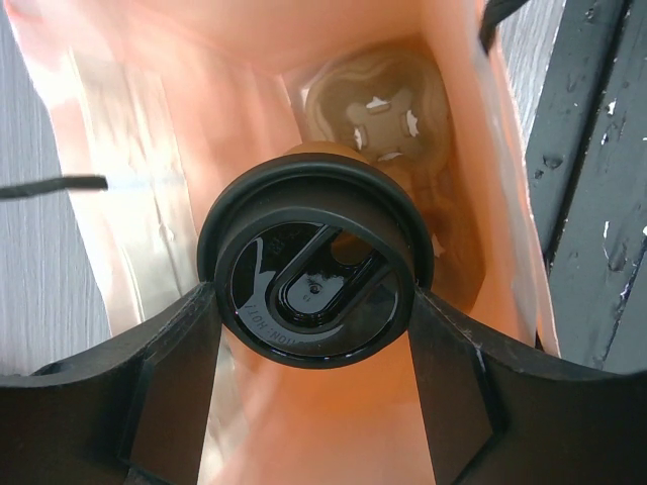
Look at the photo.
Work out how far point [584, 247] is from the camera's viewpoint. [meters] 0.317m
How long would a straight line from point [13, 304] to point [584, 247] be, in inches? 24.6in
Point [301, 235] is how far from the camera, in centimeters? 13.0cm
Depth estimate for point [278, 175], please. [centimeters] 13.1cm
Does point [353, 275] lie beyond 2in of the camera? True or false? True
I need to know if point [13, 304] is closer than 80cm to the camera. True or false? True
